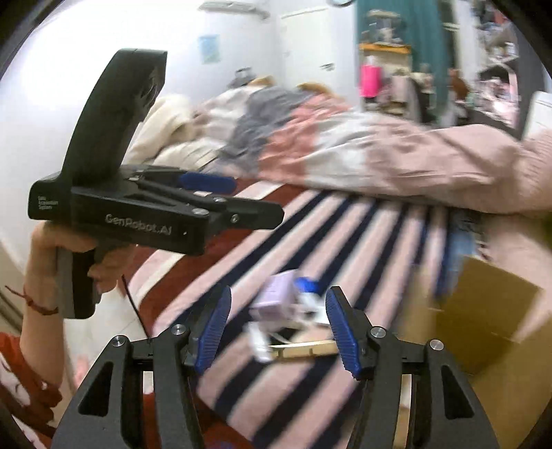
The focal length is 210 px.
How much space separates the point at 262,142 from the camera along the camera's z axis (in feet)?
1.981

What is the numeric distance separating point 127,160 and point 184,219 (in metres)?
0.814

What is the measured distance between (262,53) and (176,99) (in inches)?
101.21

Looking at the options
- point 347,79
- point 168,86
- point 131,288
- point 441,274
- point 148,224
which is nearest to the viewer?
point 148,224

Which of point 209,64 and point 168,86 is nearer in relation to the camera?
point 168,86

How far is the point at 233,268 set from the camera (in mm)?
374

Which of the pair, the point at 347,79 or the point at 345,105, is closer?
the point at 345,105

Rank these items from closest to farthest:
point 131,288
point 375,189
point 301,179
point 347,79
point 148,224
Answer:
point 148,224
point 131,288
point 375,189
point 301,179
point 347,79

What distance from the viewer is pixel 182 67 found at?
1.610 metres

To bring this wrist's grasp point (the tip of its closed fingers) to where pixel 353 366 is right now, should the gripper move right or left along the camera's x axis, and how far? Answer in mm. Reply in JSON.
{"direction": "right", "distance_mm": 29}

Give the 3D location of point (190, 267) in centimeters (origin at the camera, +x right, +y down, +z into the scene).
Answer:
(-16.2, 6.0, 38.2)

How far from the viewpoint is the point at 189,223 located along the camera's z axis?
9.3cm

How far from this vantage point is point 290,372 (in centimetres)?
23.3

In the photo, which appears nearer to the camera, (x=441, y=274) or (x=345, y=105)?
(x=441, y=274)

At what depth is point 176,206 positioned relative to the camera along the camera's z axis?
97 millimetres

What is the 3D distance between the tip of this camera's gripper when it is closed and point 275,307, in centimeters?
12.7

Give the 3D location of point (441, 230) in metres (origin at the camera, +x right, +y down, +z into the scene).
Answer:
(0.386, -0.011, 0.385)

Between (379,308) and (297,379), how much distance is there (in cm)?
15.9

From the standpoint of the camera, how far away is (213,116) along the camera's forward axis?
693 millimetres

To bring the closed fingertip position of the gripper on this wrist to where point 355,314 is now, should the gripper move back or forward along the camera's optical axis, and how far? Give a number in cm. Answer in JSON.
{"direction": "back", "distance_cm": 4.0}

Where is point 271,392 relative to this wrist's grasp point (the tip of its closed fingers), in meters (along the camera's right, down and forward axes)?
(-0.006, 0.159, 0.084)

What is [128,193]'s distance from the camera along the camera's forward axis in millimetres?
94

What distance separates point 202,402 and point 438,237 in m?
0.535

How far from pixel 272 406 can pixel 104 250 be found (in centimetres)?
24.5

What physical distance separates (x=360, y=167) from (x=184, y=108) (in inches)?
26.92

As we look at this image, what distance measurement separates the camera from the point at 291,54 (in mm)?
2356

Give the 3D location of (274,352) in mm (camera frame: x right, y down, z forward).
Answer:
(-2, 154, 252)
